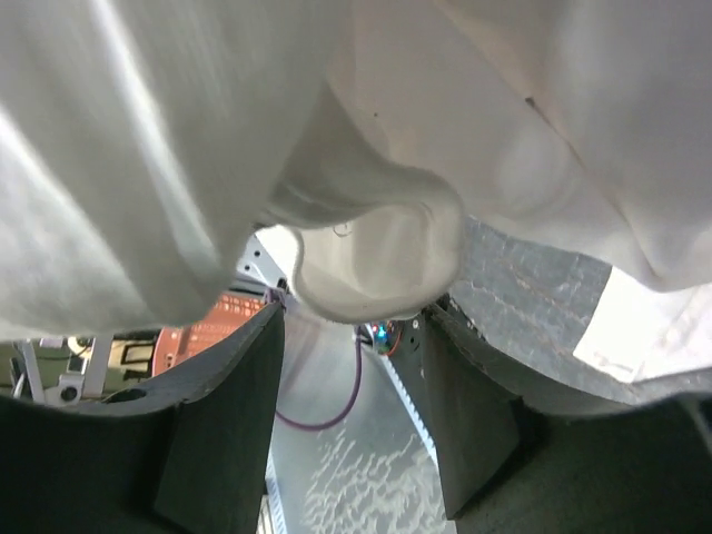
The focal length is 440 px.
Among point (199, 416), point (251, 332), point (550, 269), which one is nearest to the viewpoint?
point (199, 416)

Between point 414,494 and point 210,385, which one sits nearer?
point 210,385

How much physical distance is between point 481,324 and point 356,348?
21.6 centimetres

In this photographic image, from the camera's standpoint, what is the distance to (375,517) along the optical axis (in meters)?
0.484

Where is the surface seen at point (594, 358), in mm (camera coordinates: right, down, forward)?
(174, 66, 314)

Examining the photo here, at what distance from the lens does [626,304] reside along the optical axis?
0.992 ft

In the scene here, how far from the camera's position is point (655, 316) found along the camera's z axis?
28.5 centimetres

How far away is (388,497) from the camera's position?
1.548 feet

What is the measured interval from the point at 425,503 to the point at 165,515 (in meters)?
0.424

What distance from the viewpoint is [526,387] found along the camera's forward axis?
0.079 meters

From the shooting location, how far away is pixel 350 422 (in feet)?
1.852

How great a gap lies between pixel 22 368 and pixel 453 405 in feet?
1.985

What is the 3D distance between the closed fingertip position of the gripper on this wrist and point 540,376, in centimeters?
7.3

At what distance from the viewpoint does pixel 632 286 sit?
30.2 cm

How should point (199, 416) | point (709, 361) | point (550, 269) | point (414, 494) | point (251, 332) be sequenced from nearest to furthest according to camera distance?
point (199, 416) < point (251, 332) < point (709, 361) < point (550, 269) < point (414, 494)

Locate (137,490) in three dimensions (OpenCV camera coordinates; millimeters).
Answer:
(-27, 27, 53)

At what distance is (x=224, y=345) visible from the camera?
102mm

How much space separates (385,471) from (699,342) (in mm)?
338

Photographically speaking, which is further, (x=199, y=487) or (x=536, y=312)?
(x=536, y=312)

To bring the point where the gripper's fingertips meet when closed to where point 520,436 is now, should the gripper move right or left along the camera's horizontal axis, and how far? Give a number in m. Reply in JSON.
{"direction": "right", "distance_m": 0.024}

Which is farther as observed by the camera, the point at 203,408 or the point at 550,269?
the point at 550,269

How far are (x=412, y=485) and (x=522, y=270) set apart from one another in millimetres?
246

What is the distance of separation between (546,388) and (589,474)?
3.3 cm

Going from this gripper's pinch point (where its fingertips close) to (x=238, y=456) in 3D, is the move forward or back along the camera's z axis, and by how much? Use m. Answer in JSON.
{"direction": "back", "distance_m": 0.063}

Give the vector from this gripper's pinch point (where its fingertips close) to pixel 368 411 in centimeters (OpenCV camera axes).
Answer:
(1.8, 15.9, 38.6)

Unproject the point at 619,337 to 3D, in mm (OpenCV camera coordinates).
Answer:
(185, 49, 302)

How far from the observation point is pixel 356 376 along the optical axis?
0.573m
